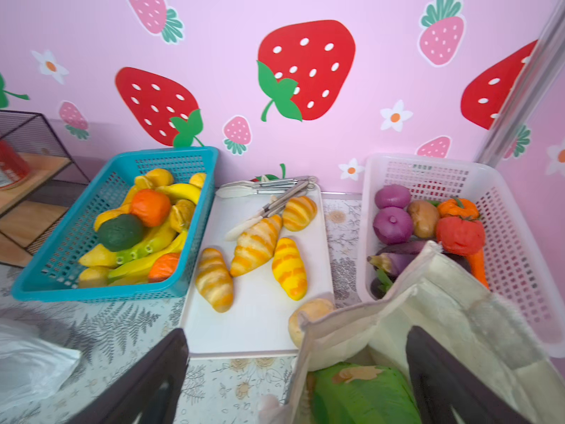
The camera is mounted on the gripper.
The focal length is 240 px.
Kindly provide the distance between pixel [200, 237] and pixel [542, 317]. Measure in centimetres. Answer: Approximately 56.3 centimetres.
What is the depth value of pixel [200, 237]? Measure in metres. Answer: Somewhere near 0.505 metres.
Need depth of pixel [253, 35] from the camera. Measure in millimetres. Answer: Depth: 420 millimetres.
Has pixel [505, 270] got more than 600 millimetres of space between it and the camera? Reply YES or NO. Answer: NO
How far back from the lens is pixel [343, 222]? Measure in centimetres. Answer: It's about 54.2 centimetres away.
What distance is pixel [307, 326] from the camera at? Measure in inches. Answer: Depth: 6.0 inches.
